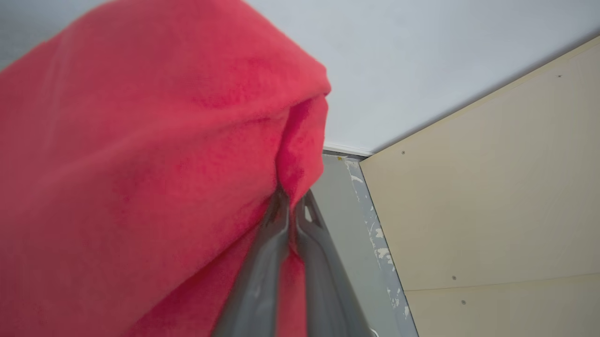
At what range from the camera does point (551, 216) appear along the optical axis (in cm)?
37.4

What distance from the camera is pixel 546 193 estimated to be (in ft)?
1.249
